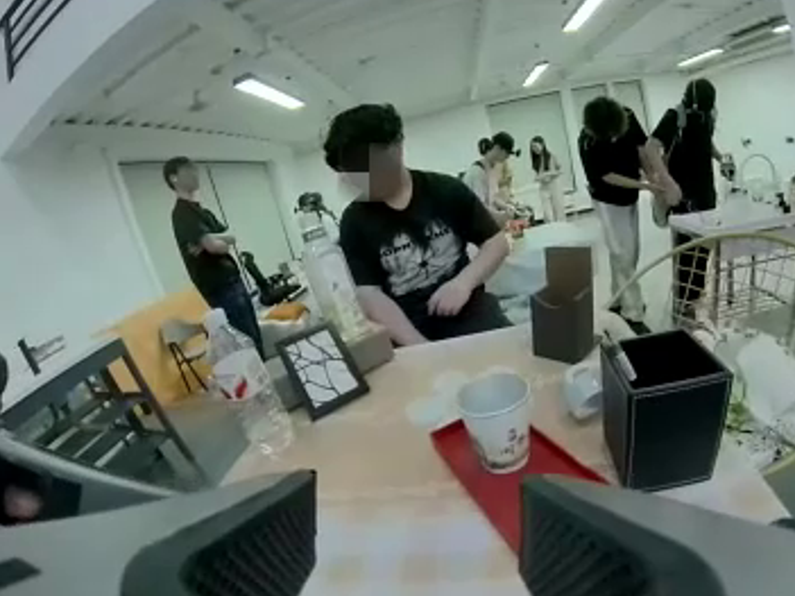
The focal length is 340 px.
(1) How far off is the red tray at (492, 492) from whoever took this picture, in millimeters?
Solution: 306 mm
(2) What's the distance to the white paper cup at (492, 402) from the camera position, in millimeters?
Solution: 350 mm
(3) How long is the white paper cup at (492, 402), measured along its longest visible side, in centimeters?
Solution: 9.9 cm
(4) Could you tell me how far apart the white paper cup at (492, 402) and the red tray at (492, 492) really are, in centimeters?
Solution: 9.2 cm
